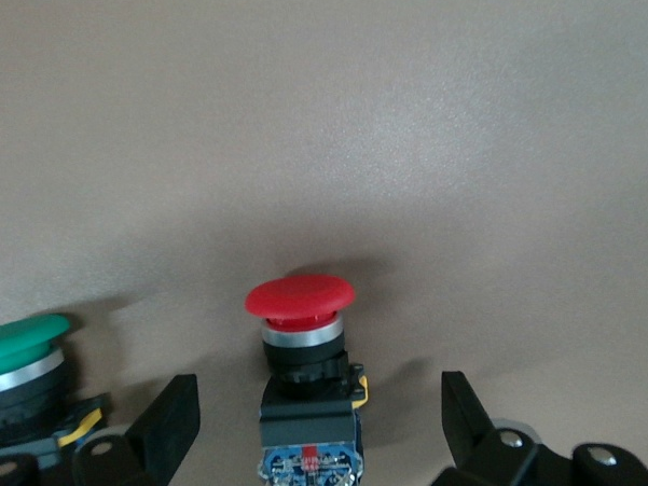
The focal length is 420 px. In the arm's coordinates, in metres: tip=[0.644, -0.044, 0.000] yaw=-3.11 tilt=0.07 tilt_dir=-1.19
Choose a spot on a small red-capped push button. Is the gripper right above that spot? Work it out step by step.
Small red-capped push button: pixel (300, 342)
Going straight down, the gripper lands at: (320, 380)
Gap right in the picture ≈ -0.006 m
Gap up in the picture ≈ 0.019 m
Picture right, in the arm's axes = (cos(yaw), sin(yaw)) = (cos(-3.11), sin(-3.11)) = (-1.000, -0.032)
Picture up, in the arm's axes = (-sin(yaw), cos(yaw)) = (0.032, -1.000)
Move = gap right × picture right + gap up × picture up = -0.006 × (-1.000, -0.032) + 0.019 × (0.032, -1.000) = (0.007, -0.019) m
Target = tip + move = (0.644, -0.044) + (0.007, -0.019) = (0.651, -0.063) m
Distance to move = √(0.007² + (-0.019)²) = 0.02025 m
Lined up (within 0.02 m)? 0.02025 ≥ 0.02, so no
